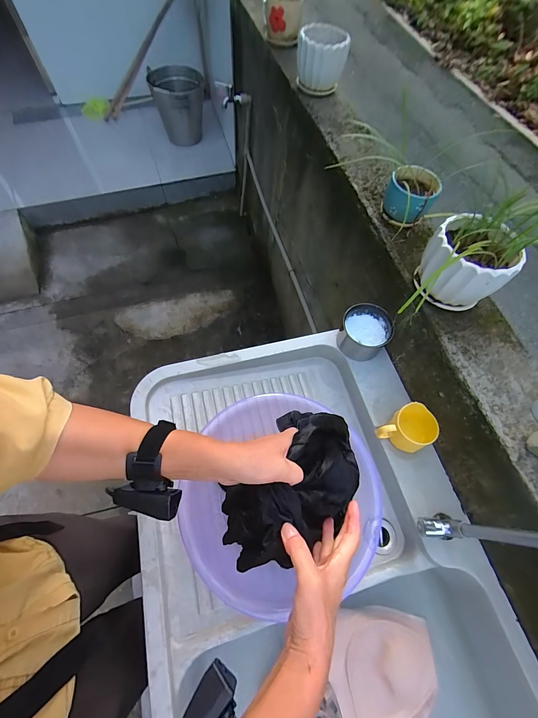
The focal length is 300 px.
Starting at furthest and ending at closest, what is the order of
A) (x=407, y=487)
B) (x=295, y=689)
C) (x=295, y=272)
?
1. (x=295, y=272)
2. (x=407, y=487)
3. (x=295, y=689)

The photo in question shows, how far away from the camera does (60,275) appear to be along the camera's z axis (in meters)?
1.69

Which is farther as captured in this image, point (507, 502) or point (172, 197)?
point (172, 197)

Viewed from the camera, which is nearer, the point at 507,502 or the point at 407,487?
the point at 507,502

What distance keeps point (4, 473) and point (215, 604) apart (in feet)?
1.36

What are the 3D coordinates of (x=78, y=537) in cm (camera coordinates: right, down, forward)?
(-35.3, 32.9, 55.1)

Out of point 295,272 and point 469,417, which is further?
point 295,272

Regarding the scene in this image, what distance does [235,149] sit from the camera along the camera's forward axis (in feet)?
5.61

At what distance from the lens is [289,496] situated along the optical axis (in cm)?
35.6

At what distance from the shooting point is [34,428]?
27.1 cm

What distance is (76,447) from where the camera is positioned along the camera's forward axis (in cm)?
29.8

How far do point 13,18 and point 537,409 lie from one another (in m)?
2.93

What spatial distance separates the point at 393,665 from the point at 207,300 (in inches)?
59.44

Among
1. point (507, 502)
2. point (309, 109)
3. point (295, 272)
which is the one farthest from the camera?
point (295, 272)

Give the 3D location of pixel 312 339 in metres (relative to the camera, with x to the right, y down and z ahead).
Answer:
(0.103, -0.047, 0.699)

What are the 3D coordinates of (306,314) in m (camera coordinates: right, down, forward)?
(0.148, -0.179, 1.192)

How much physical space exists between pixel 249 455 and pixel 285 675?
190 millimetres

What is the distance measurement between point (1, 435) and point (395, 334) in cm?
64.4

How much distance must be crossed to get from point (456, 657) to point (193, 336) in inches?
56.14

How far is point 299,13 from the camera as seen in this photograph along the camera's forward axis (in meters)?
0.97

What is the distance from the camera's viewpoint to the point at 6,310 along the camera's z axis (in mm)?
1533

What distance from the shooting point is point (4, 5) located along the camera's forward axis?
5.406ft

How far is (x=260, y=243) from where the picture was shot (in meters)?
1.54
